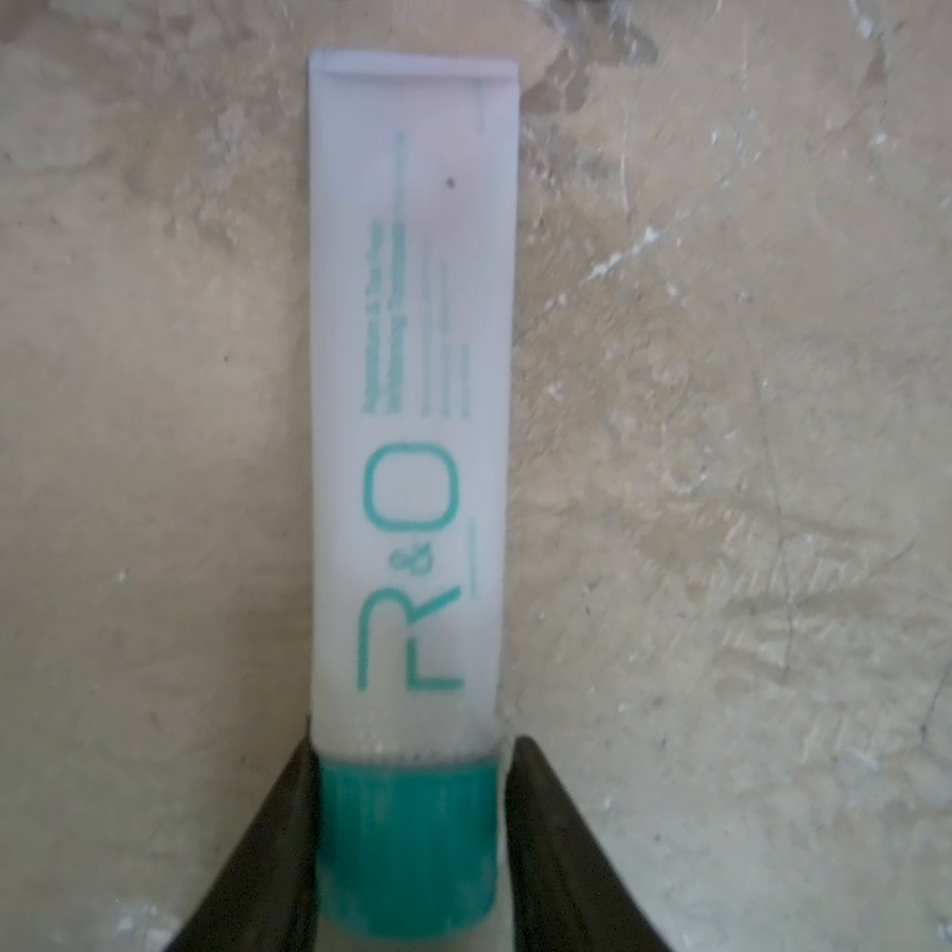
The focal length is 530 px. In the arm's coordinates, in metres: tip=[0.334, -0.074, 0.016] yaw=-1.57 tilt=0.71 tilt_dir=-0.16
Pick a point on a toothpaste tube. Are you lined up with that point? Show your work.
Toothpaste tube: at (408, 397)
Going straight down, the gripper lands at: (423, 768)
Offset right in the image ≈ -0.005 m
Offset up in the image ≈ 0.059 m
Image right, in the arm's axes = (cos(yaw), sin(yaw)) = (cos(-1.57), sin(-1.57)) = (0.001, -1.000)
Image up, in the arm's axes = (-sin(yaw), cos(yaw)) = (1.000, 0.001)
Move = offset right × image right + offset up × image up = -0.005 × (0.001, -1.000) + 0.059 × (1.000, 0.001) = (0.059, 0.005) m
Goal = tip + move = (0.334, -0.074) + (0.059, 0.005) = (0.393, -0.069) m
Distance to move = √(0.059² + 0.005²) = 0.059 m
Lined up (within 0.02 m)? 0.059 ≥ 0.02, so no
